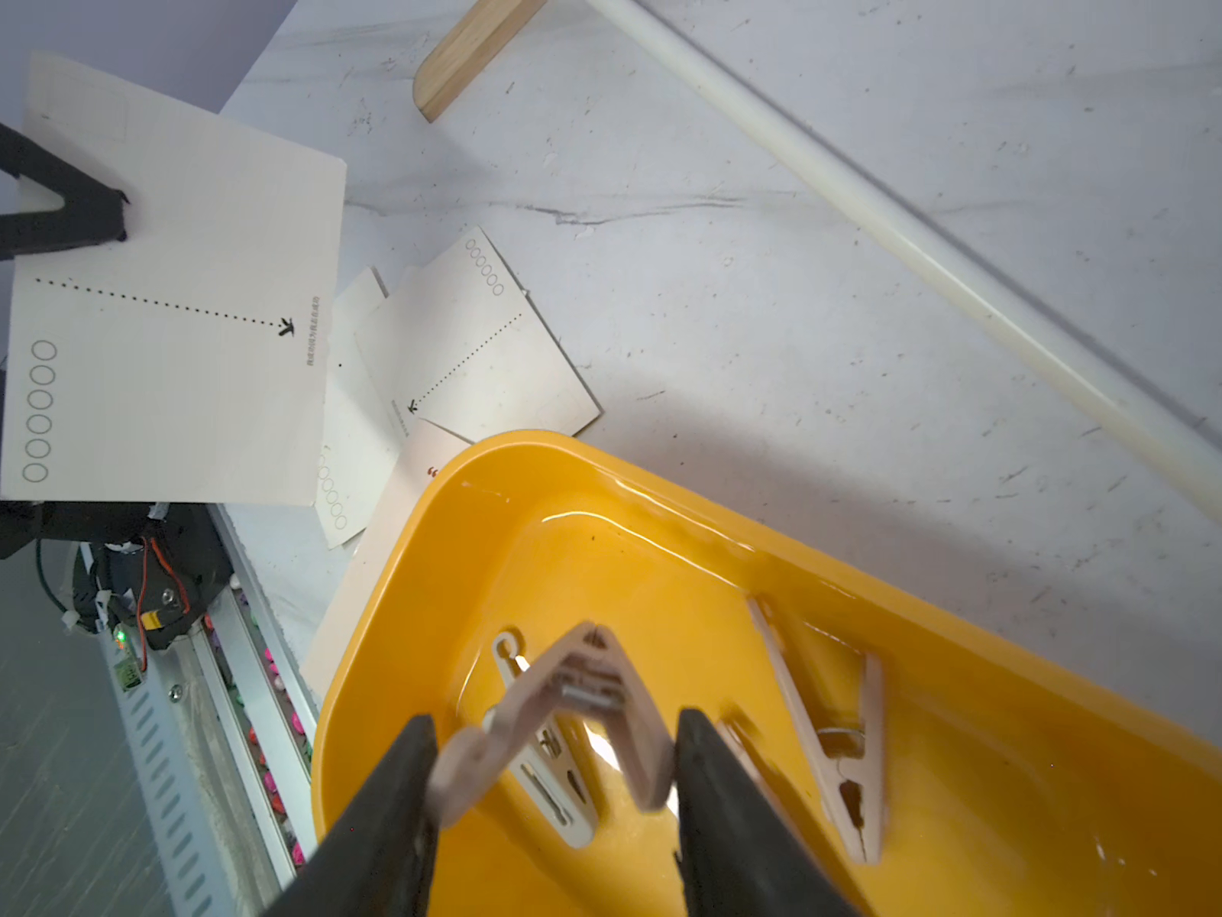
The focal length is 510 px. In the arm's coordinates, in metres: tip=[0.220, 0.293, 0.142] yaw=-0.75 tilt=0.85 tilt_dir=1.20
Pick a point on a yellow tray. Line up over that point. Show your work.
Yellow tray: pixel (538, 452)
Going straight down, the gripper lands at: (562, 734)
Offset right in the picture ~ -0.031 m
Offset up in the picture ~ 0.073 m
Picture right, in the arm's axes = (cos(yaw), sin(yaw)) = (cos(-0.75), sin(-0.75)) = (0.732, -0.682)
Picture up, in the arm's axes = (-sin(yaw), cos(yaw)) = (0.682, 0.732)
Move = offset right * picture right + offset up * picture up = -0.031 * (0.732, -0.682) + 0.073 * (0.682, 0.732) = (0.027, 0.075) m
Target = tip + move = (0.220, 0.293) + (0.027, 0.075) = (0.247, 0.368) m
Length of the move = sqrt(0.027**2 + 0.075**2) = 0.080 m
Lined up already (within 0.02 m)? 0.080 >= 0.02, so no
